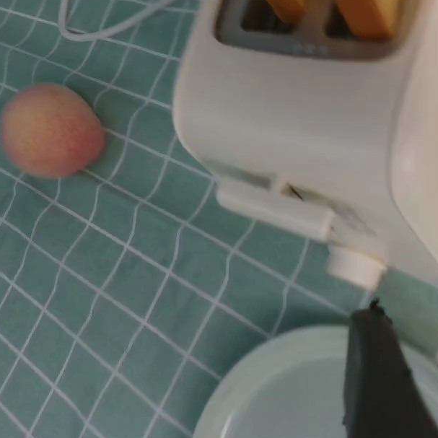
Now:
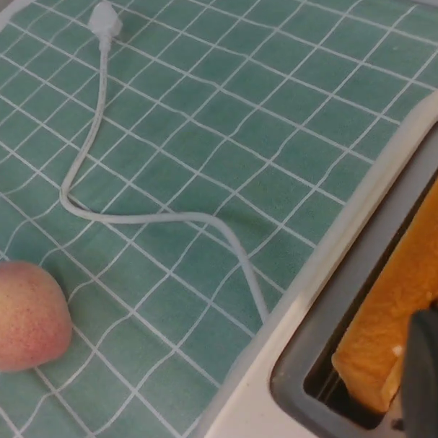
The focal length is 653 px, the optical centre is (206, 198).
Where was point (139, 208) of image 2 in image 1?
[128, 14]
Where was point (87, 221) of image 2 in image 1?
[90, 43]
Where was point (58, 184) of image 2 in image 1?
[56, 22]
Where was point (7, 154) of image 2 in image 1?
[6, 14]
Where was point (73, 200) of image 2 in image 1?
[72, 30]
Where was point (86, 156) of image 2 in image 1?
out of view
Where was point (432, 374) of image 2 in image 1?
on the gripper
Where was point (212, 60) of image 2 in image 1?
out of view
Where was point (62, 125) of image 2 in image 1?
out of view
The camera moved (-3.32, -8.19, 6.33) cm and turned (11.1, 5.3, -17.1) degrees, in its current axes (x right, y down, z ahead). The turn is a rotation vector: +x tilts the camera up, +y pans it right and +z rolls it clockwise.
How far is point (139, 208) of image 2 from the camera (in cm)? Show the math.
Match in image 1: (128, 14)
Lens distortion: small
With the camera's turn undone = (128, 14) rotated by (-11.1, -5.3, 17.1) degrees = (109, 119)
Disparity in y = 119 - 208 = -89 px
Pixels from centre = 119 - 198 = -79 px
Depth = (focal length * move down - pixels from centre * move ahead) / disparity = (653 * (-8.19) - (-79) * 6.33) / (-89) = (-5348.07 - (-500.07)) / (-89) = -4848 / (-89) = 54.5 cm
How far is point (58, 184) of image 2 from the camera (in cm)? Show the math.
Match in image 1: (56, 22)
Lens distortion: small
With the camera's turn undone = (56, 22) rotated by (-11.1, -5.3, 17.1) degrees = (38, 104)
Disparity in y = 104 - 184 = -80 px
Pixels from centre = 104 - 198 = -94 px
Depth = (focal length * move down - pixels from centre * move ahead) / disparity = (653 * (-8.19) - (-94) * 6.33) / (-80) = (-5348.07 - (-595.02)) / (-80) = -4753.05 / (-80) = 59.4 cm
